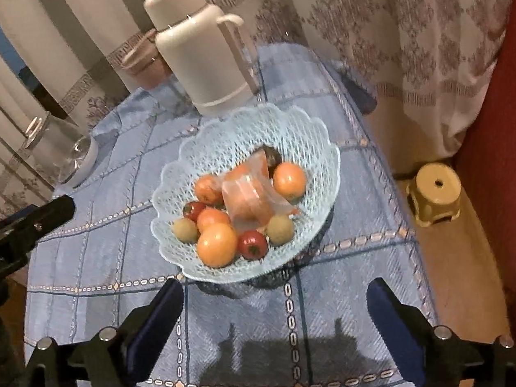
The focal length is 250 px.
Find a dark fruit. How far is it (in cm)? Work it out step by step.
Pixel: (251, 245)
Opposite edges: (237, 245), (268, 245)
Span in pixels = 268 - 237 = 31 px
Real span ~ 2.9 cm
Distance = focal length * real span / span in pixels = 250 * 2.9 / 31 = 23.4 cm
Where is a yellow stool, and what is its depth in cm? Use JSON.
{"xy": [433, 191], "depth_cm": 80.4}
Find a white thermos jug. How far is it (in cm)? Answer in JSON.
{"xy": [194, 40], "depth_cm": 28.9}
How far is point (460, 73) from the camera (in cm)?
51.8
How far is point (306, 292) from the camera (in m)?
0.23
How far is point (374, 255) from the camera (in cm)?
22.5
